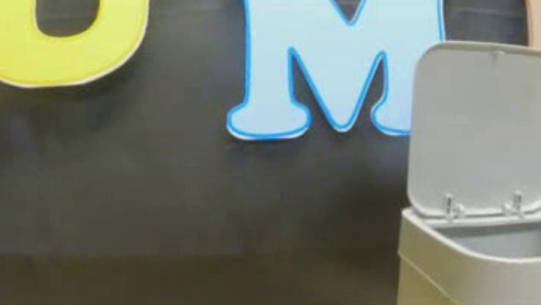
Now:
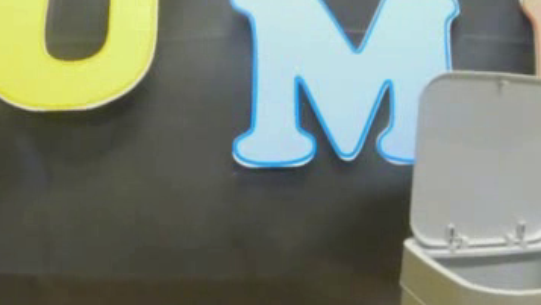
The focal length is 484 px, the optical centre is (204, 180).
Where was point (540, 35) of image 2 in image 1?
[533, 9]
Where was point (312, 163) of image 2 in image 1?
[307, 134]
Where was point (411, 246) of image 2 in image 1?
[409, 216]
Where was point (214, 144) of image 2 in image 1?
[208, 117]
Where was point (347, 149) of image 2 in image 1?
[342, 120]
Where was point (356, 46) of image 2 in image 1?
[349, 18]
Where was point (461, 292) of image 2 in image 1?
[461, 260]
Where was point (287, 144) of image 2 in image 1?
[281, 116]
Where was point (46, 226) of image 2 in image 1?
[40, 205]
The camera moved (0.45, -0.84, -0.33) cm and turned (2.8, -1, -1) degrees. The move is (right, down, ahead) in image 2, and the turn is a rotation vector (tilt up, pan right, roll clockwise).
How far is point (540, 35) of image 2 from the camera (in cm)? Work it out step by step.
In image 1: (533, 9)
Lens distortion: too large to triangulate
Estimated depth ≈ 69.0 cm
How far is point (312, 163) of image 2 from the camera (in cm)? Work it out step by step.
In image 1: (307, 134)
Lens distortion: too large to triangulate
Estimated depth ≈ 73.4 cm
